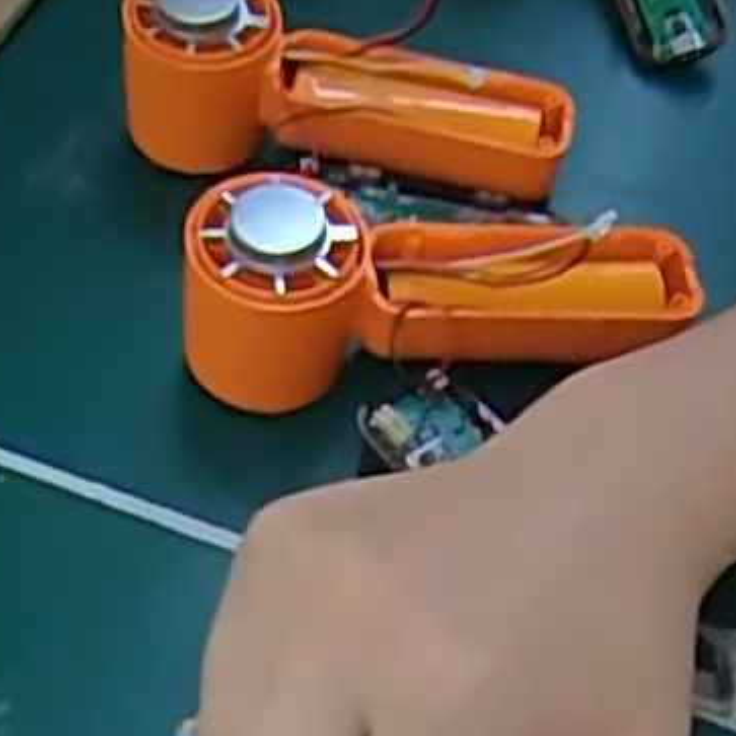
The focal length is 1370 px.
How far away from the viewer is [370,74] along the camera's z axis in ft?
1.26

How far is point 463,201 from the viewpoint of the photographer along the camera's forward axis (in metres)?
0.39

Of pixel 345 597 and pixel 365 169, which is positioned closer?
pixel 345 597

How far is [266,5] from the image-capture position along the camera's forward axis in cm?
38.4

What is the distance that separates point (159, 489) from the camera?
336 millimetres

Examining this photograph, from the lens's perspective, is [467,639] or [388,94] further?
[388,94]

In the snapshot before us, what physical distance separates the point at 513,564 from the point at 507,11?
0.905 ft

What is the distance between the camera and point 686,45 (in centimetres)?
43.3

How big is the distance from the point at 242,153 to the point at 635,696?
22.0 centimetres

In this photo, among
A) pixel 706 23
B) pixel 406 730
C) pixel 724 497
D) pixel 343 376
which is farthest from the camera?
pixel 706 23

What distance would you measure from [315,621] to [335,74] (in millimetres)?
200

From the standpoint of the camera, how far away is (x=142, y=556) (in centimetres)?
32.9

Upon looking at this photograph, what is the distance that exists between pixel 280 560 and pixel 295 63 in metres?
0.19

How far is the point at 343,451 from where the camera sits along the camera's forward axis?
351 millimetres

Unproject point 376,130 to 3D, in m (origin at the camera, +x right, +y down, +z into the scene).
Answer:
(0.002, -0.067, 0.381)

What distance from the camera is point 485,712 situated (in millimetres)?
218

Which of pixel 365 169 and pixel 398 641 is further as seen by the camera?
pixel 365 169

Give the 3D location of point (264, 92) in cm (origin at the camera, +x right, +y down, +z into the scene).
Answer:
(-2.9, -7.9, 38.6)

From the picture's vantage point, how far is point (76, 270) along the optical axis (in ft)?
1.23

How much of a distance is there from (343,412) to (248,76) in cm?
9.9

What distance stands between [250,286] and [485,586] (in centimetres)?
11.5

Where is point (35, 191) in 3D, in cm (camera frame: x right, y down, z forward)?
(-9.5, -5.1, 38.8)

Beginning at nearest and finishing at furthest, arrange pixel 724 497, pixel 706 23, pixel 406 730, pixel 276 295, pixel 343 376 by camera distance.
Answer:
1. pixel 406 730
2. pixel 724 497
3. pixel 276 295
4. pixel 343 376
5. pixel 706 23
